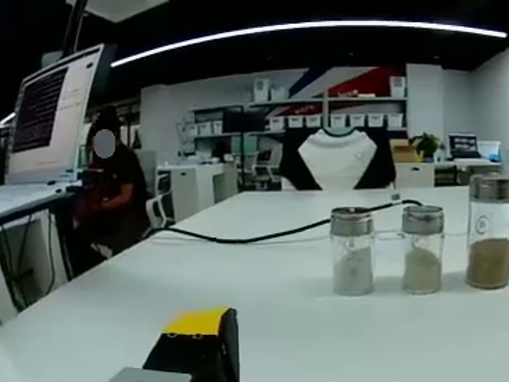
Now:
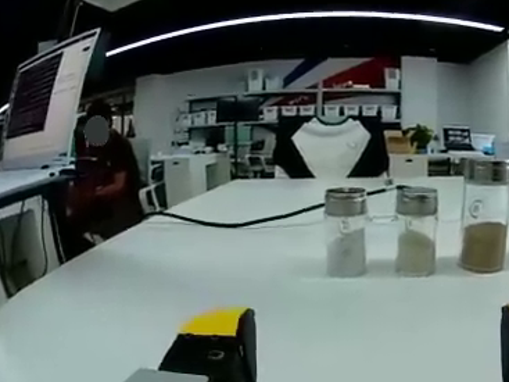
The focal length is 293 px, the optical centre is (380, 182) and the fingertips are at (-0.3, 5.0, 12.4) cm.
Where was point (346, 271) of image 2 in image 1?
[353, 289]
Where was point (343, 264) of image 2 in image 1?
[350, 283]
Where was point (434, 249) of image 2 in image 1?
[440, 266]
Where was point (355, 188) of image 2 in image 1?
[361, 208]
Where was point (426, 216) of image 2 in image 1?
[432, 234]
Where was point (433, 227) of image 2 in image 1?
[439, 244]
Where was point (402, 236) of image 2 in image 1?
[409, 254]
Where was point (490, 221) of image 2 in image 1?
[495, 237]
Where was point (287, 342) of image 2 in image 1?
[294, 360]
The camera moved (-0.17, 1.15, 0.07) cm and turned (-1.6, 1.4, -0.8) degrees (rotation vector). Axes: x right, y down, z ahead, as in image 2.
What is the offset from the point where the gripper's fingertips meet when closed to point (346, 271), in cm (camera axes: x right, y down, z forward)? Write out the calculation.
Same point in image 1: (353, 289)
Lens distortion: small
Without the rotation = (353, 289) rotated by (1.6, -1.4, 0.8) degrees = (345, 280)
Parallax in y = 280 - 271 = 9 px, too small to triangulate
Estimated depth: about 30.0 cm
Right of the camera: about -3.7 cm
Down from the camera: about 9.4 cm
Offset = (right, down, depth) - fingertips = (-3.7, 9.4, 30.0) - (-0.3, 5.0, 12.4) = (-3.4, 4.4, 17.6) cm
Would the fingertips close on that exact spot? no
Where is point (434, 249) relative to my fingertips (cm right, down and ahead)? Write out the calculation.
Same point in image 1: (440, 266)
Lens distortion: small
Without the rotation = (440, 266) rotated by (1.6, -1.4, 0.8) degrees = (431, 258)
Parallax in y = 258 - 249 = 9 px, too small to triangulate
Estimated depth: about 31.2 cm
Right of the camera: about 6.0 cm
Down from the camera: about 7.3 cm
Offset = (right, down, depth) - fingertips = (6.0, 7.3, 31.2) - (-0.3, 5.0, 12.4) = (6.3, 2.3, 18.8) cm
Would the fingertips close on that exact spot? no
